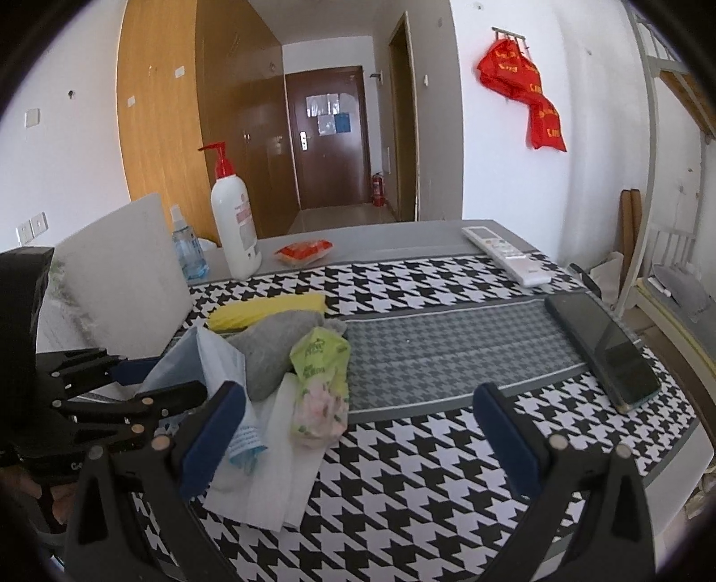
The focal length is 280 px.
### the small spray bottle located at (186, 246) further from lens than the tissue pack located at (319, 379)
Yes.

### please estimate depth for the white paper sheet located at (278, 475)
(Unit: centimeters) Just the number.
13.0

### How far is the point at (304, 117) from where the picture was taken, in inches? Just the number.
117.0

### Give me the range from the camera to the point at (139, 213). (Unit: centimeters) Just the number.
20.4

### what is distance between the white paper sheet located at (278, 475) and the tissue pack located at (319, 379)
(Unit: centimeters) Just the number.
6.4

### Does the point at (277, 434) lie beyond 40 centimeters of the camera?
No.

